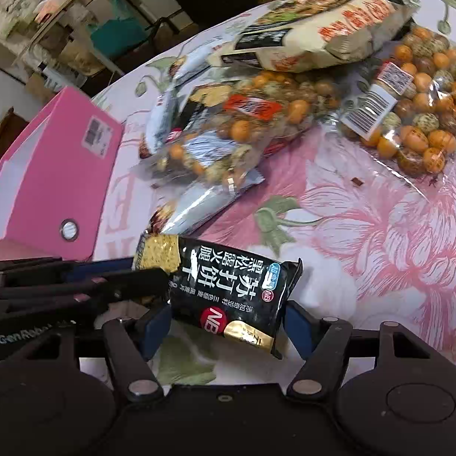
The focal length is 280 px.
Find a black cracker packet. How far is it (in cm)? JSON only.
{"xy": [228, 288], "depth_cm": 15.5}
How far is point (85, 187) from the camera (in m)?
0.29
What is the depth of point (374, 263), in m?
0.15
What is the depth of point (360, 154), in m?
0.17
